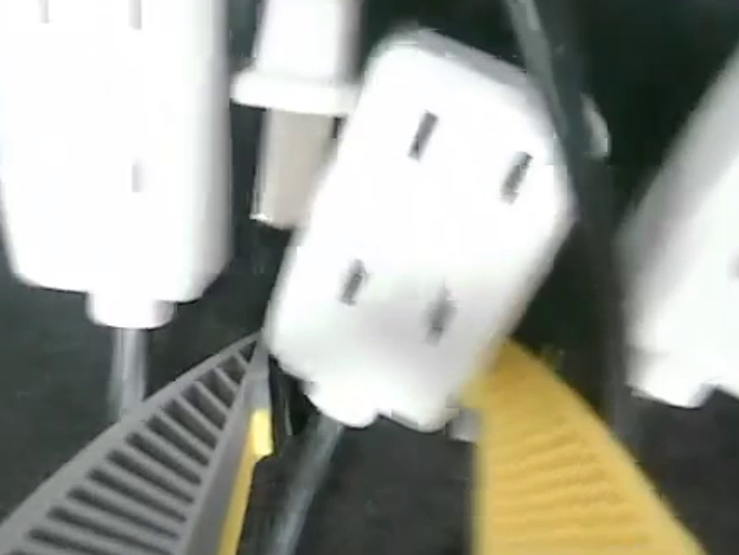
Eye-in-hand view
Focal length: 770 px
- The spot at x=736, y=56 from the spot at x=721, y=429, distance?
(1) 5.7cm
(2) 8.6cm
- (1)
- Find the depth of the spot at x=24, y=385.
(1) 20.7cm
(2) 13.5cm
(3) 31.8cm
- (2)
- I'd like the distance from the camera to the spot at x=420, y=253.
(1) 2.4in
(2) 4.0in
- (2)
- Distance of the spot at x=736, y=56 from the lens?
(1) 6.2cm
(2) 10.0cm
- (2)
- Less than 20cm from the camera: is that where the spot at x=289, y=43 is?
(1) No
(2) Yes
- (2)
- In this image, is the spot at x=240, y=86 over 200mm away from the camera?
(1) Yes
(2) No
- (2)
